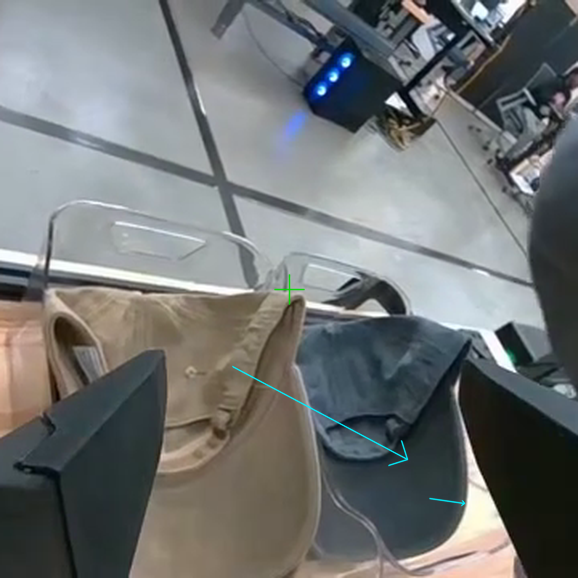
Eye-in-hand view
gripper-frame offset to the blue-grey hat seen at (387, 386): Right by 3.2 in, then down by 7.5 in, then forward by 12.9 in
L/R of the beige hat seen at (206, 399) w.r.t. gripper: Left
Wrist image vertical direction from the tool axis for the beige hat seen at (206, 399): Down
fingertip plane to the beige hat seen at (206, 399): 9.3 in
